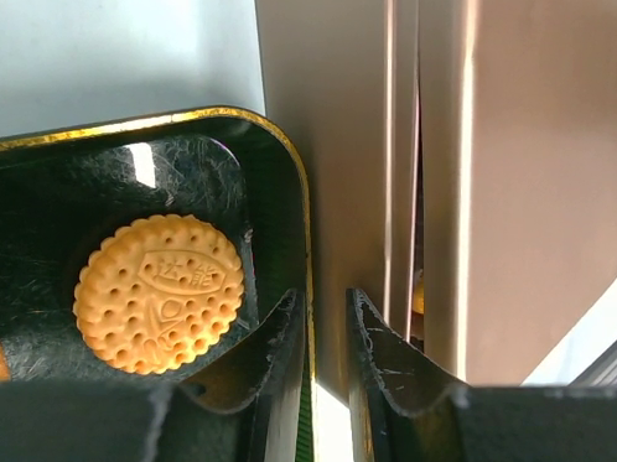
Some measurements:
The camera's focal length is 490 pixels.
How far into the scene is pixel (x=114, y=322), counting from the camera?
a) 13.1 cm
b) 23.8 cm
a) 13.1 cm
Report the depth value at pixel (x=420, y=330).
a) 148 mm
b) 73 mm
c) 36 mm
a) 148 mm
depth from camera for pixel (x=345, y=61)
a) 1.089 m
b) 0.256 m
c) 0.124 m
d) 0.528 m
c) 0.124 m
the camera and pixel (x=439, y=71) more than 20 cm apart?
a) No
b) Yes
a) No
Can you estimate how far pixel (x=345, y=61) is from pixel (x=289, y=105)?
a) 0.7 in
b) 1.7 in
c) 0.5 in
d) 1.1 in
d) 1.1 in
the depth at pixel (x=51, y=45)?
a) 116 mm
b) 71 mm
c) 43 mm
a) 116 mm
